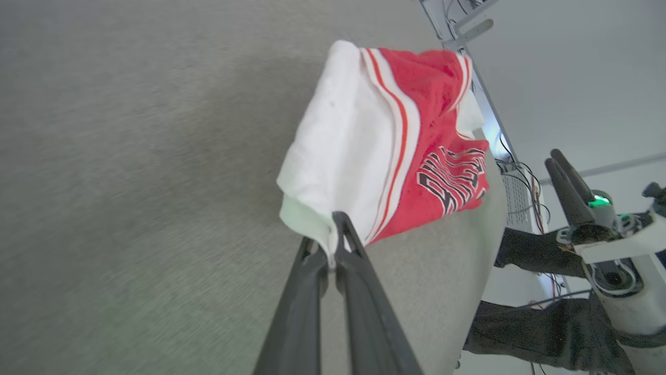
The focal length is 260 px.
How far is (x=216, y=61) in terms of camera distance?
205mm

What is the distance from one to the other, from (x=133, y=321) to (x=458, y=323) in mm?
361

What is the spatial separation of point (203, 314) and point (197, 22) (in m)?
0.22

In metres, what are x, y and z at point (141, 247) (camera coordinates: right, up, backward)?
(-0.108, -0.038, -0.146)

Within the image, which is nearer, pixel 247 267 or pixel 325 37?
pixel 247 267

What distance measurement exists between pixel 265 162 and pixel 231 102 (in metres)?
0.05

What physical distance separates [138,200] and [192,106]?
7.4 centimetres

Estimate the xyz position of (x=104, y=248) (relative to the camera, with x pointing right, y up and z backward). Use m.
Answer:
(-0.123, -0.037, -0.137)

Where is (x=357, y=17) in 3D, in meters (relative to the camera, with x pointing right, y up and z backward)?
(0.035, 0.209, -0.328)

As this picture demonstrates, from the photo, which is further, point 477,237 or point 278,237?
point 477,237

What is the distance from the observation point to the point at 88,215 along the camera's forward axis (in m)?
0.14

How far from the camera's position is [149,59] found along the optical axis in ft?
0.58

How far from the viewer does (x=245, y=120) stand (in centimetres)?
20.5

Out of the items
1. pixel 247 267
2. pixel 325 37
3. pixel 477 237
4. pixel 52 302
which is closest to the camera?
pixel 52 302

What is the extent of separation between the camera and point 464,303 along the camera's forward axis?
0.35 metres

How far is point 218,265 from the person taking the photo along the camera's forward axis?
6.56 inches

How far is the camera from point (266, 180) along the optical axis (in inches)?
7.86

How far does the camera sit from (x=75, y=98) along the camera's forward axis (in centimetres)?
14.7

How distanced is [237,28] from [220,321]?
23.1 centimetres

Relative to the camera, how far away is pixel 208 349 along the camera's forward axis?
6.01 inches

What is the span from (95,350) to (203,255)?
0.219ft

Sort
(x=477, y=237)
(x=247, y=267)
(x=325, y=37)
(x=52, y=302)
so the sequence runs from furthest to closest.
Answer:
(x=477, y=237)
(x=325, y=37)
(x=247, y=267)
(x=52, y=302)

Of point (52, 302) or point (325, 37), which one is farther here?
point (325, 37)
